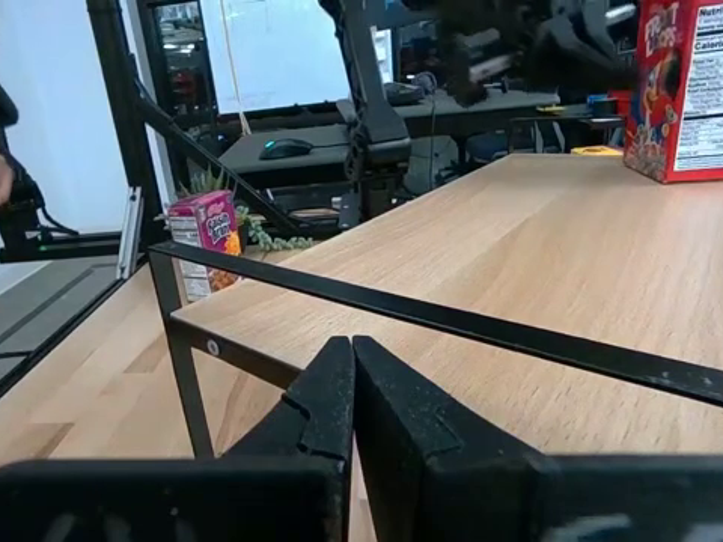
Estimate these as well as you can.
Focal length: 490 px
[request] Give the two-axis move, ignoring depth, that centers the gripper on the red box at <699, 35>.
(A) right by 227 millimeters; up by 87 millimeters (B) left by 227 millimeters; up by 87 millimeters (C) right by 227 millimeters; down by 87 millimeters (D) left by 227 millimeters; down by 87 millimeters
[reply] (A)
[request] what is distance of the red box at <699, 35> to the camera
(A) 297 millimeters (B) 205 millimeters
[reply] (A)
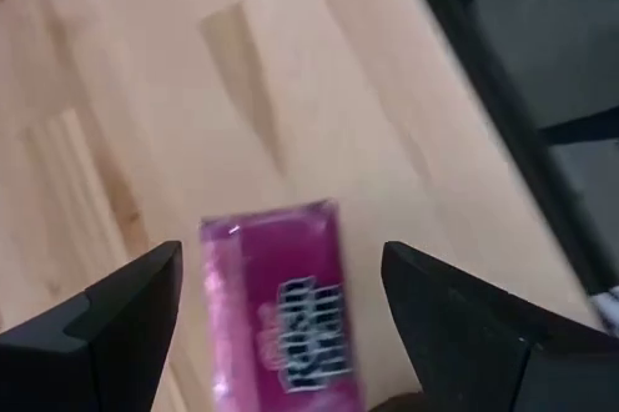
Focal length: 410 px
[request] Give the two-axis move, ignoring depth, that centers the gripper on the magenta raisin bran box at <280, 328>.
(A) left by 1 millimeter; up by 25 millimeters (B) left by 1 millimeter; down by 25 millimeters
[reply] (B)
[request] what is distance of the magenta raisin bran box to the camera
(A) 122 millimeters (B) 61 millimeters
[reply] (A)
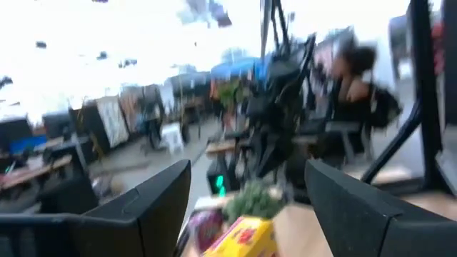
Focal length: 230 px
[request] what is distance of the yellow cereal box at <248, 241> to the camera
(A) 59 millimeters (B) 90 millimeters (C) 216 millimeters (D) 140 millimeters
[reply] (C)
